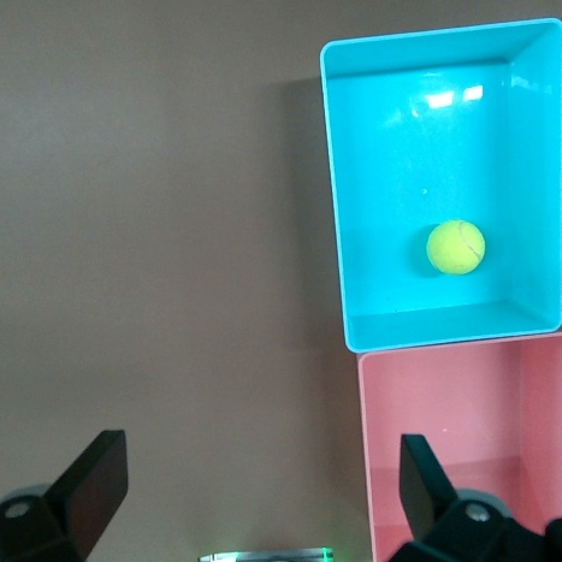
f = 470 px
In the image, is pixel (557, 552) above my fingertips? No.
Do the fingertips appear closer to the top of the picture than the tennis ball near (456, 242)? No.
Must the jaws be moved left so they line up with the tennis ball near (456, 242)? No.
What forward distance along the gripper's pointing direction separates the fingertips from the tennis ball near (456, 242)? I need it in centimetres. Roughly 37.3 centimeters.
